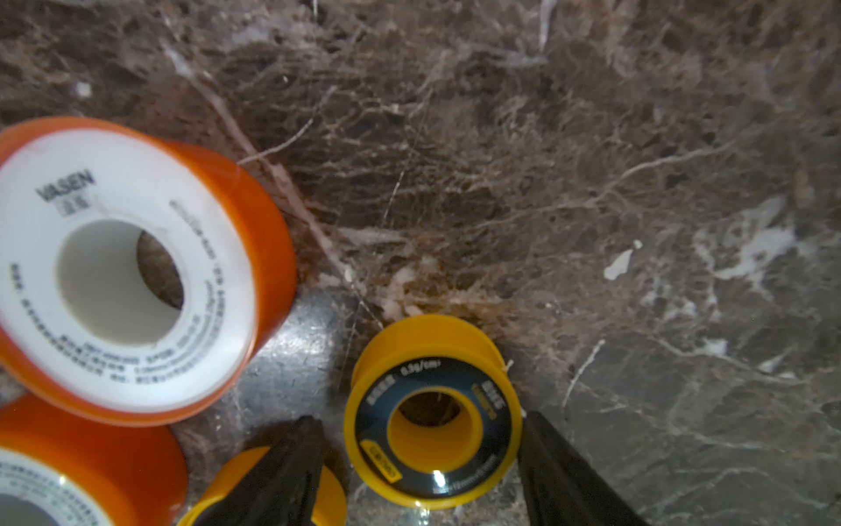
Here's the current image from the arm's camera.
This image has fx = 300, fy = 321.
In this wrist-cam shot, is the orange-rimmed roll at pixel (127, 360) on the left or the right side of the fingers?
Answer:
left
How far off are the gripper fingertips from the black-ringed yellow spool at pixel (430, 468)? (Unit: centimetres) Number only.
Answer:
1.1
